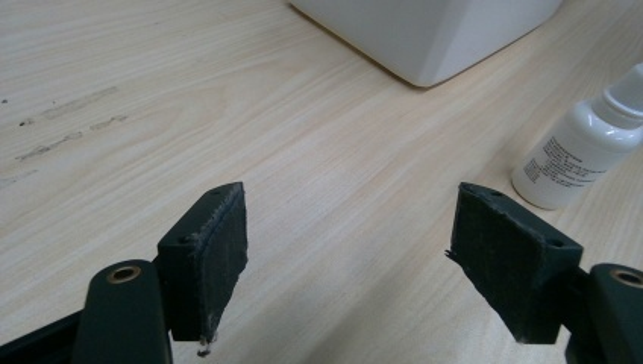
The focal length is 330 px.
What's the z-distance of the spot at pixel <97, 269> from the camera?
13.0 centimeters.
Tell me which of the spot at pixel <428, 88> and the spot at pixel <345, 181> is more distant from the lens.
The spot at pixel <428, 88>.
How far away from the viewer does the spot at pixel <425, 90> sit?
22.9 centimeters.
